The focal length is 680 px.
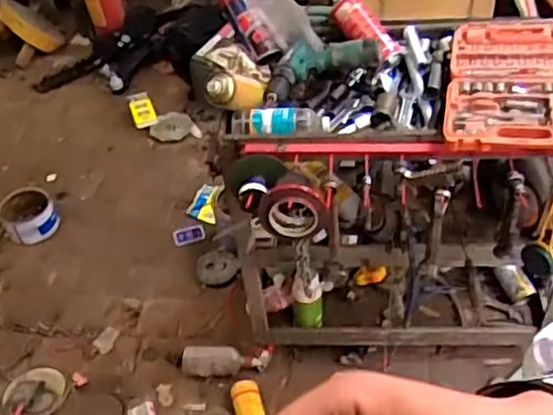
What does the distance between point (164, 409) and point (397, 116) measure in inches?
36.22

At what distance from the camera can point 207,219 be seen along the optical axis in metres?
2.08

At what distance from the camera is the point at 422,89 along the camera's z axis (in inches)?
49.86

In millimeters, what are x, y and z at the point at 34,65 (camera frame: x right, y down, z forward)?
(-891, -522, 2540)

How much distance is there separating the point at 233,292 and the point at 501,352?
27.36 inches

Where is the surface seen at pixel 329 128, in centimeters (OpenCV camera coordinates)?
(9.6, -14.1, 120.9)

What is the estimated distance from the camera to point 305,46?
126.1 cm

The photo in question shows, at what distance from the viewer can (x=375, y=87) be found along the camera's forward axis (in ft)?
4.22

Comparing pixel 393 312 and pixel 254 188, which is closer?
pixel 254 188

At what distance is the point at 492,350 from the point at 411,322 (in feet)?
0.77

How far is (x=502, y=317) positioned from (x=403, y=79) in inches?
26.40

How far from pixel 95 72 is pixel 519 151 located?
5.835 feet

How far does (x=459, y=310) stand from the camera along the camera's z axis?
1.64m

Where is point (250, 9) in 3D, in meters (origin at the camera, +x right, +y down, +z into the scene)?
(-0.047, -0.374, 1.291)

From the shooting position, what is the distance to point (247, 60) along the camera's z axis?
4.216 feet

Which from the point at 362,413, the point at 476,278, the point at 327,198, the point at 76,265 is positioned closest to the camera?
the point at 362,413

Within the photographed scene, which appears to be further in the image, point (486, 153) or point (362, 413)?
point (486, 153)

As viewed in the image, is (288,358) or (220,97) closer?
(220,97)

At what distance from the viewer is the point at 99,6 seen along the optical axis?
2.41 metres

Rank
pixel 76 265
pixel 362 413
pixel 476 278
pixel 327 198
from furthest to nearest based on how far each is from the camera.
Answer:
1. pixel 76 265
2. pixel 476 278
3. pixel 327 198
4. pixel 362 413

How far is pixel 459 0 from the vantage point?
2.27 m

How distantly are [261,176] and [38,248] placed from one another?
116.3 cm

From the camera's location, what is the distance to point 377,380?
0.28m
